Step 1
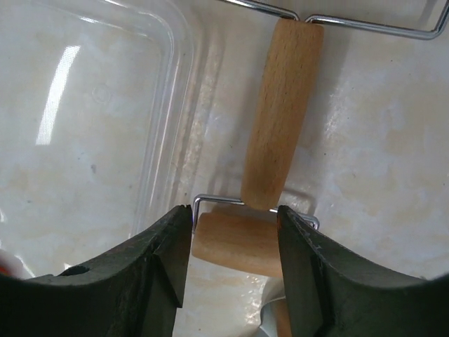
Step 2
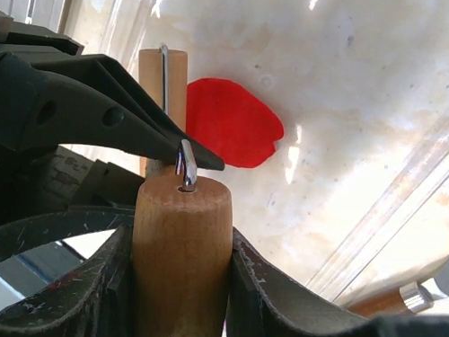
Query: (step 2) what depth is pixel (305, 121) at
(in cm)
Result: 27.1
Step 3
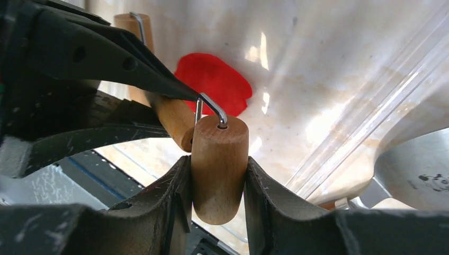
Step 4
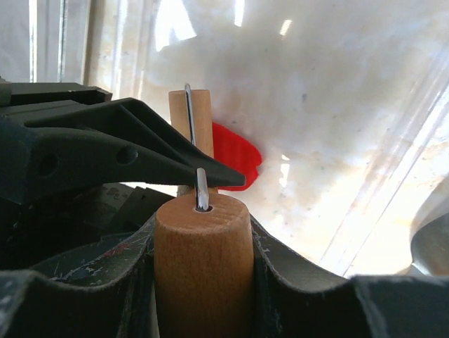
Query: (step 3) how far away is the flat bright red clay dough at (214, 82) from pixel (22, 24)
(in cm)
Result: 15.6
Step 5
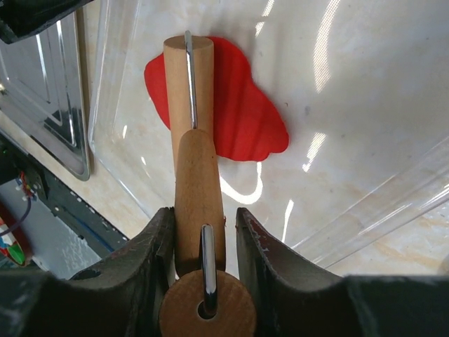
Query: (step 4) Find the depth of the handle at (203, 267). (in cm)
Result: 8.0
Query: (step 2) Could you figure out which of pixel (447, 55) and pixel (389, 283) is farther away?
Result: pixel (389, 283)
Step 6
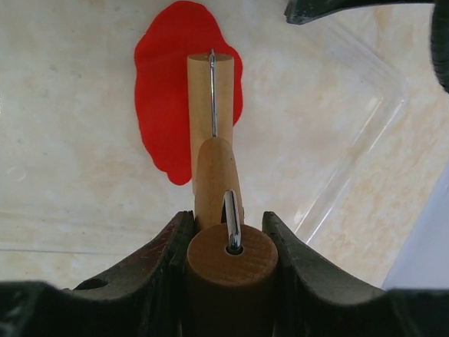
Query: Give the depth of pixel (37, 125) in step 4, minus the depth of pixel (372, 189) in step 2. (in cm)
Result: -17.8
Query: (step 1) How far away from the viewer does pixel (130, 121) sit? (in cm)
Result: 17.9
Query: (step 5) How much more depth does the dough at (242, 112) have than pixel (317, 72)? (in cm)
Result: 3.7
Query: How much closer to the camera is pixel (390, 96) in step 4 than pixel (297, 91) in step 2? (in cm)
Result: 6.4
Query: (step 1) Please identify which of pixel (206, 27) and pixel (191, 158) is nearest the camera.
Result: pixel (206, 27)
